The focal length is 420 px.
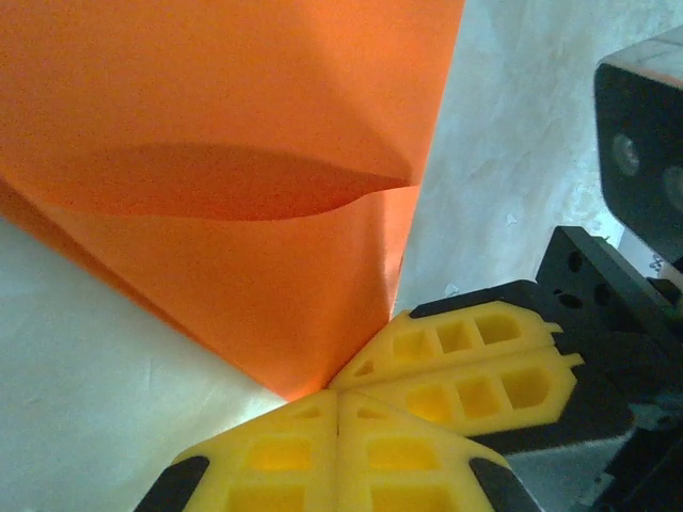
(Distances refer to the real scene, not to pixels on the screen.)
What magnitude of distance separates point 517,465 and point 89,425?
0.081 m

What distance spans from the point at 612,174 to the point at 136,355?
0.382 ft

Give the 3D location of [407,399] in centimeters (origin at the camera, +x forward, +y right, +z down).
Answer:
(10.4, 1.8, 3.5)

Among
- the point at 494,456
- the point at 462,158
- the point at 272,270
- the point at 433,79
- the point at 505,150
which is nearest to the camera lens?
the point at 494,456

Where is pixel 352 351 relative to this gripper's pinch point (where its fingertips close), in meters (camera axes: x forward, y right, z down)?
(0.025, 0.004, -0.008)

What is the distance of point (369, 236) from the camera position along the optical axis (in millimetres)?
107

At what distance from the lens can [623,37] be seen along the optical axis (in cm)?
23.8

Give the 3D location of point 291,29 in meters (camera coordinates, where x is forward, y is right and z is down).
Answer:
(0.073, -0.007, -0.040)

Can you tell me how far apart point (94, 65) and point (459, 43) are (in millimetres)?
95

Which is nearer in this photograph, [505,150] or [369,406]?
[369,406]

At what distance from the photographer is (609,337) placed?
101mm

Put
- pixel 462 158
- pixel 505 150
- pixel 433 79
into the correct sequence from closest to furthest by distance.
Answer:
pixel 433 79, pixel 462 158, pixel 505 150

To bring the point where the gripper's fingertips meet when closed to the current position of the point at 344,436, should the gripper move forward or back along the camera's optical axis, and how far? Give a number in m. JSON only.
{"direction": "back", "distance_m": 0.024}

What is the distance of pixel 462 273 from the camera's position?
0.168 m

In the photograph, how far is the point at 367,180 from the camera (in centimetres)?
10.2

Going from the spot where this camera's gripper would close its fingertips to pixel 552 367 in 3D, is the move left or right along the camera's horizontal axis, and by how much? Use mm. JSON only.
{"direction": "right", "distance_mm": 50}

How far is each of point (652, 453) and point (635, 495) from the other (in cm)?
1.4

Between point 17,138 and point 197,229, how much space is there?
2.8cm

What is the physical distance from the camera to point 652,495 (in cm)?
10.0

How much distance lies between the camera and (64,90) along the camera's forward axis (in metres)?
0.051

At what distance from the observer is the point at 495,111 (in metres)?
0.144

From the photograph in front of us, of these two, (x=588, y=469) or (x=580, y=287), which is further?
(x=580, y=287)

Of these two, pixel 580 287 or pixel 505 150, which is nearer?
pixel 580 287

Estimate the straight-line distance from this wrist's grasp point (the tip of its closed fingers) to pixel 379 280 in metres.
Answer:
0.039

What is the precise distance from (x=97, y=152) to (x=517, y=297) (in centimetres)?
10.9

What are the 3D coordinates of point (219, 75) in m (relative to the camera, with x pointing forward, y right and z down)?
(0.066, -0.018, -0.029)

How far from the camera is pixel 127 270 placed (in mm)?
64
